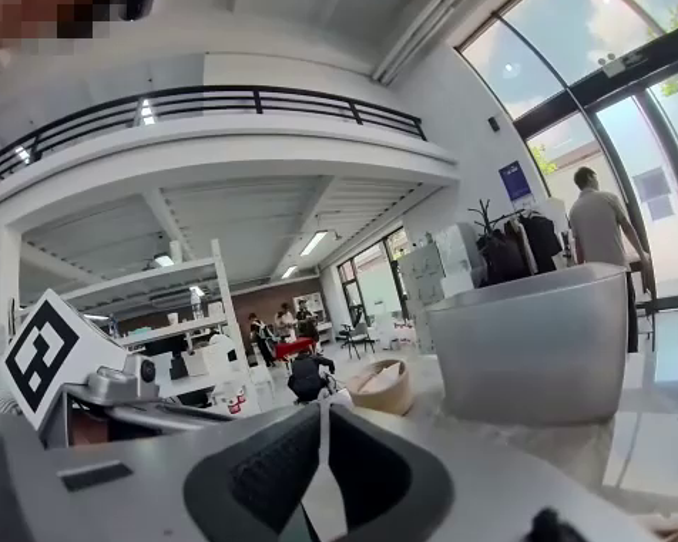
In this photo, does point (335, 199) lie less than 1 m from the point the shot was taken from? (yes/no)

no

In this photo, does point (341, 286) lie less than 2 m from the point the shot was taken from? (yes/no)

no

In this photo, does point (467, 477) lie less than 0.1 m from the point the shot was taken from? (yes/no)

no

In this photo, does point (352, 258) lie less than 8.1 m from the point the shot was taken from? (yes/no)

yes

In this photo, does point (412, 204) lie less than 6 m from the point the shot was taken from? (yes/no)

yes

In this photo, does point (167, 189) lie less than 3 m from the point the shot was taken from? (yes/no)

yes

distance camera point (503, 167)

2.44 m

